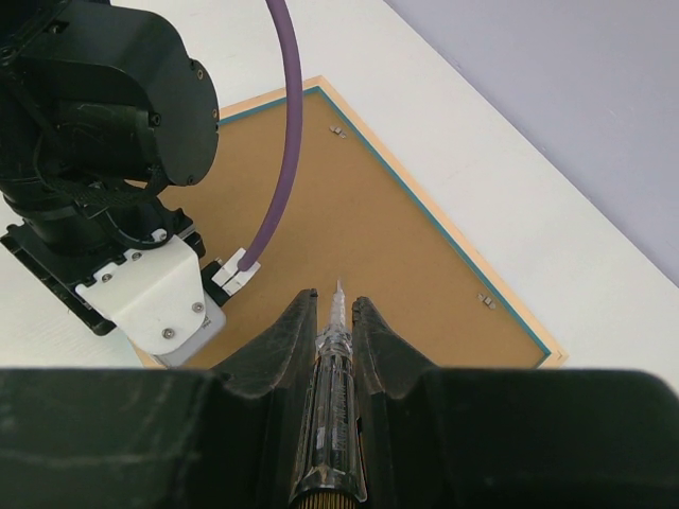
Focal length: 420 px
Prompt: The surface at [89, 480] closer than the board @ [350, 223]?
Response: yes

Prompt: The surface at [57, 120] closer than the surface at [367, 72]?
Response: yes

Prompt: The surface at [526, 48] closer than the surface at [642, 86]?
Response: no

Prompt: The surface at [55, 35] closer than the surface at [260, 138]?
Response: yes

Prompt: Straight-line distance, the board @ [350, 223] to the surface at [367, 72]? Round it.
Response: 25 cm

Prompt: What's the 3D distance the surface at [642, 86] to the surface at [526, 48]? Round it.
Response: 14 cm

